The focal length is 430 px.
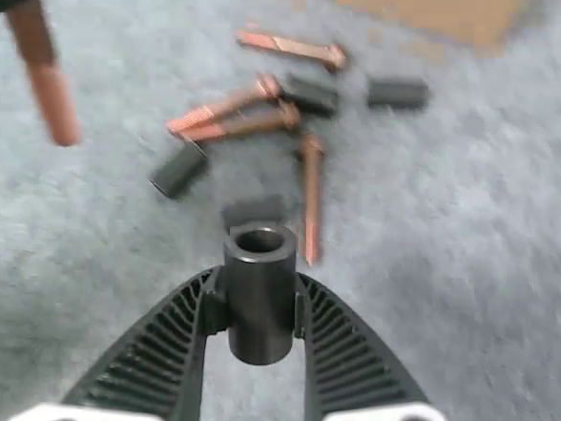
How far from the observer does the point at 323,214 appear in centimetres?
25.6

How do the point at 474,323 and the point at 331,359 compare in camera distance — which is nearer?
the point at 331,359

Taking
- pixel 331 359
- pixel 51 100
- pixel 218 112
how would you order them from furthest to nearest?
1. pixel 218 112
2. pixel 51 100
3. pixel 331 359

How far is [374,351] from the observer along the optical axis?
9.4 centimetres

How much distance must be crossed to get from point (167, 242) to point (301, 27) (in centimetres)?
17.3

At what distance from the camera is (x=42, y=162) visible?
0.277 meters

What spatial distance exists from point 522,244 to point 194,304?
206 millimetres

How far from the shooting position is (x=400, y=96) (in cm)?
26.1

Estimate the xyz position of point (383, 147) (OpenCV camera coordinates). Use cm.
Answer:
(6.4, -3.9, 26.7)

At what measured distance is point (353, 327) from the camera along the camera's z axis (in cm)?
10.4

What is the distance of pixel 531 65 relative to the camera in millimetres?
280

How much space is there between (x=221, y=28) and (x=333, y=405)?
0.921ft

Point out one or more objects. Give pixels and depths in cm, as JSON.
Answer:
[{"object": "sleeve", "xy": [259, 320], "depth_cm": 11.9}]

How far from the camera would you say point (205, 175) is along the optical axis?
0.882 feet

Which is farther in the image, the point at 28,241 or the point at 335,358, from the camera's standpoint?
the point at 28,241

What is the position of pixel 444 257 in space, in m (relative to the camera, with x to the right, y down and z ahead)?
(0.093, 0.027, 0.244)

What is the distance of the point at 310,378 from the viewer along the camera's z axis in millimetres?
89

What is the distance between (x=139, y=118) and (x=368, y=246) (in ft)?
0.552
